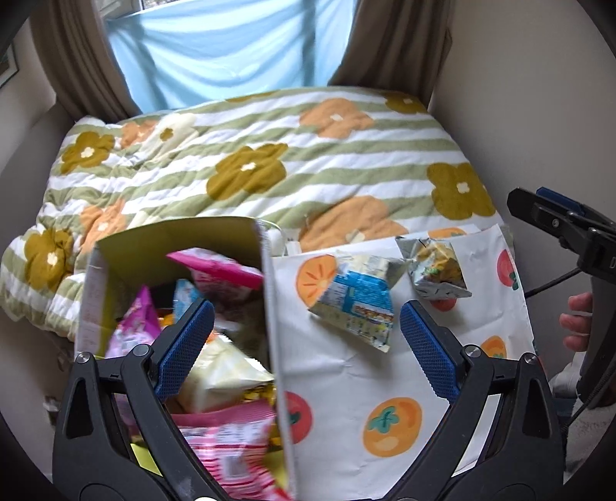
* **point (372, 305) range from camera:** 30.9 centimetres
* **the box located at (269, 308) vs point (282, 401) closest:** point (282, 401)
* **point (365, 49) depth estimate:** 103.8 centimetres
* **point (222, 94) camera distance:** 127.5 centimetres
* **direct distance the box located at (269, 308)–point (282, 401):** 9.7 centimetres
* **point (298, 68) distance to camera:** 121.1 centimetres
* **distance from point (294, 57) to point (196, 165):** 92.8 centimetres
